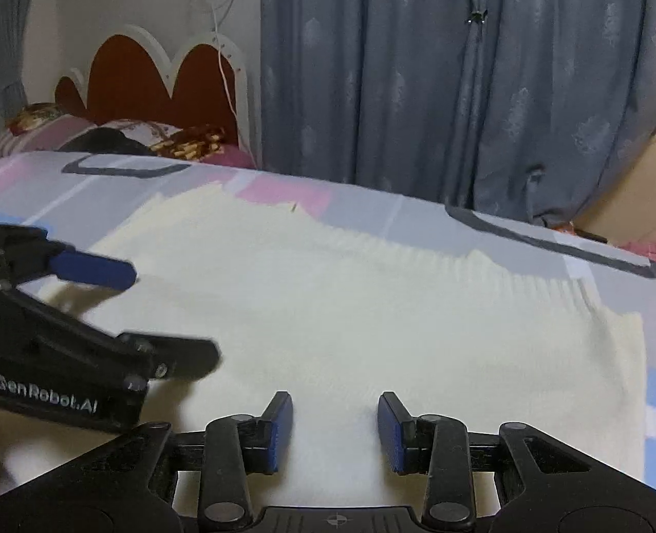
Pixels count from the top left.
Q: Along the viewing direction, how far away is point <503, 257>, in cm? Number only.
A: 27.8
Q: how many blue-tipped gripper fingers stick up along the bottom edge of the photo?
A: there are two of them.
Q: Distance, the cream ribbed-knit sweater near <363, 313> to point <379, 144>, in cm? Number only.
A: 103.9
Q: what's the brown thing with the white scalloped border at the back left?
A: a headboard
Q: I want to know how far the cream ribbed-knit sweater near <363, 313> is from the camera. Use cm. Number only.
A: 22.1
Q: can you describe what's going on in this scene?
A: a cream knit garment is spread out on a bed with a pastel patterned cover, and black gripper parts reach in from the bottom and left. behind it there are some pillows or bedding and a grey-blue curtain.
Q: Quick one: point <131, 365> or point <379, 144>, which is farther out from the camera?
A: point <379, 144>
